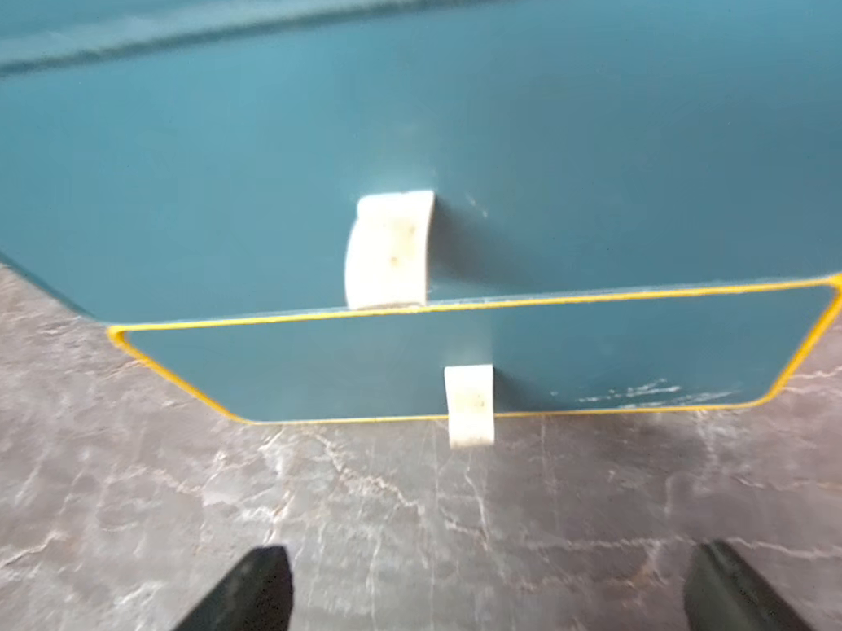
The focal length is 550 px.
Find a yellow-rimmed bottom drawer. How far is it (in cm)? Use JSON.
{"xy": [597, 362], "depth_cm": 15.4}
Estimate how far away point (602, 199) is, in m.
0.098
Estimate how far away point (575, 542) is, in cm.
16.9
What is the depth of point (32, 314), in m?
0.259
